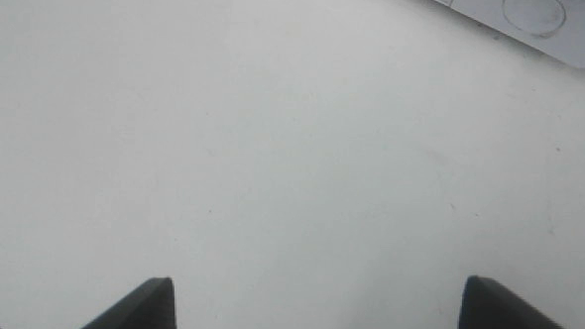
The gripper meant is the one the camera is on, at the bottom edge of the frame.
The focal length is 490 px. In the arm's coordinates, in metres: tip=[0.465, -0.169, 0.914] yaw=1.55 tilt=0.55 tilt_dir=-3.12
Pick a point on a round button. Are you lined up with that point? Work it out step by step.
Round button: at (533, 10)
Going straight down, the gripper lands at: (316, 291)
Error right in the picture ≈ 0.125 m
Error up in the picture ≈ 0.162 m
Picture right, in the arm's axes = (cos(yaw), sin(yaw)) = (cos(1.55), sin(1.55)) = (0.021, 1.000)
Picture up, in the arm's axes = (-sin(yaw), cos(yaw)) = (-1.000, 0.021)
Move = error right · picture right + error up · picture up = 0.125 · (0.021, 1.000) + 0.162 · (-1.000, 0.021) = (-0.159, 0.128) m
Target = tip + move = (0.465, -0.169) + (-0.159, 0.128) = (0.306, -0.041) m
Distance to move = √((-0.159)² + 0.128²) = 0.204 m
Lined up (within 0.02 m)? 0.204 ≥ 0.02, so no
